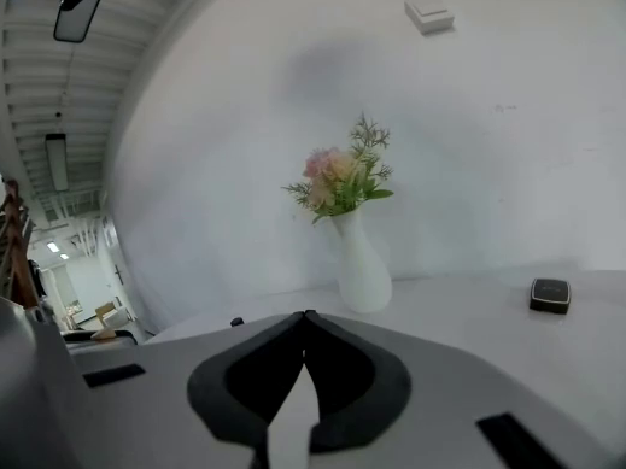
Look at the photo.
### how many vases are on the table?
Just one

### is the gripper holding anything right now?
No, the gripper isn't holding anything.

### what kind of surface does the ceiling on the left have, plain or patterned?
Ribbed, with parallel ridges

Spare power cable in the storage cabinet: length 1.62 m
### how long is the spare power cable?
The spare power cable is 1.62 m long.

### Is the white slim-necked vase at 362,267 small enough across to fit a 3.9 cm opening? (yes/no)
No.

